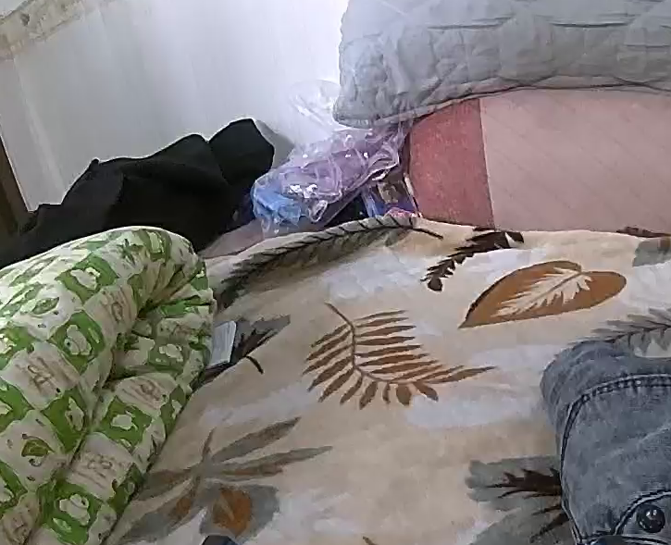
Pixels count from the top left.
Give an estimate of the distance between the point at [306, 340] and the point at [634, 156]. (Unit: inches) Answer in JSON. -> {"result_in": 16.9}
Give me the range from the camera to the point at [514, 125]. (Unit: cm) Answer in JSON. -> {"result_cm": 64.1}
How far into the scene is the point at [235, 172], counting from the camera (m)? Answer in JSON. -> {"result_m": 0.865}
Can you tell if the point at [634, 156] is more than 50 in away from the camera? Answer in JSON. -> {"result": false}
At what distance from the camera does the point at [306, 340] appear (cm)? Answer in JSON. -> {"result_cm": 53.3}
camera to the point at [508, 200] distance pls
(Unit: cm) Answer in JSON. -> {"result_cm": 64.8}
